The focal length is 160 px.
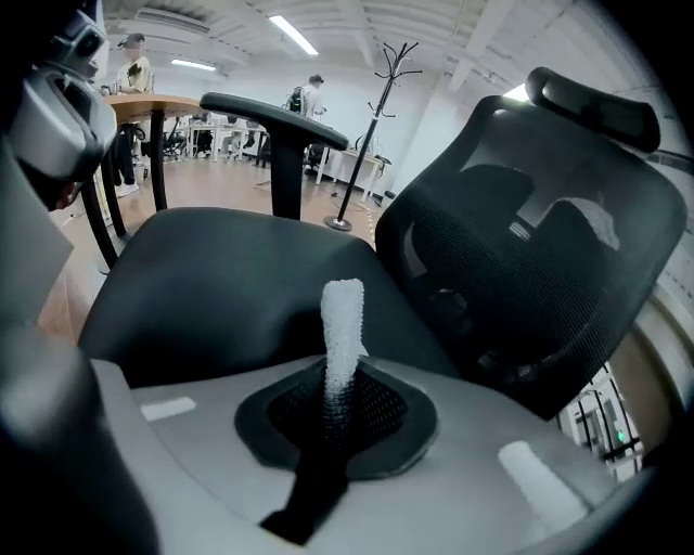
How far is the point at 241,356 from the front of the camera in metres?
0.11

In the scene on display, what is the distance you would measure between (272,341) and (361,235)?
1.49 meters

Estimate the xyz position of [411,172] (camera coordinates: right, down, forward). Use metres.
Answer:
(1.321, -1.948, 2.758)

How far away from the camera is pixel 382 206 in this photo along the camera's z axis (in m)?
2.92

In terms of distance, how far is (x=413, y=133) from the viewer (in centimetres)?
238.4

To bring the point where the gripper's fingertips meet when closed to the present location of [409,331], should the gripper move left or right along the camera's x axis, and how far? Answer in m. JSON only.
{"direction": "right", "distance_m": 0.104}

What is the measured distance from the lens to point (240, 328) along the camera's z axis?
123 millimetres

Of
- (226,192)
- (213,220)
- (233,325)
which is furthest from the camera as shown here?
(226,192)

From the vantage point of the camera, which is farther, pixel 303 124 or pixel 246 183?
pixel 246 183

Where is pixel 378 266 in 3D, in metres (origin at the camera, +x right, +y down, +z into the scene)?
(0.072, -0.014, 0.330)

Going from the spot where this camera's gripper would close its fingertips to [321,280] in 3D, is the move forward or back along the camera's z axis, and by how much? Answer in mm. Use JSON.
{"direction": "forward", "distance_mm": 109}

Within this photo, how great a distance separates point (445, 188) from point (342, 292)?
0.995 ft

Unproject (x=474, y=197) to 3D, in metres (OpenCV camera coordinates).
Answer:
(0.223, -0.128, 0.221)

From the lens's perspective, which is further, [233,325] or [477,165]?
[477,165]

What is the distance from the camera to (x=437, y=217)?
0.27m

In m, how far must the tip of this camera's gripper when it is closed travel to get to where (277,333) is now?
0.06

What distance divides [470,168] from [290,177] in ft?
1.10

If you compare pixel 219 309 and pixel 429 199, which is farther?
pixel 429 199

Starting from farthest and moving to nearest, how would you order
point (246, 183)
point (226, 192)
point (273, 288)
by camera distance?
point (246, 183) → point (226, 192) → point (273, 288)

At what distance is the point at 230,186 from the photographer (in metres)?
1.62

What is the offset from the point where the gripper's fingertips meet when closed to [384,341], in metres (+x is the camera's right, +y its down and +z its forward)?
(0.057, 0.031, 0.080)

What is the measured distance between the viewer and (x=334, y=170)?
321.1 cm

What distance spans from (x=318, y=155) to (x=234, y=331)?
11.831 ft

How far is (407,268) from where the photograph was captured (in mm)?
314

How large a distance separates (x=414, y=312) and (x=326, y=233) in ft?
0.72

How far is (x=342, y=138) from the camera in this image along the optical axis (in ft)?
0.75

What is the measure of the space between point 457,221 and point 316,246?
243 millimetres
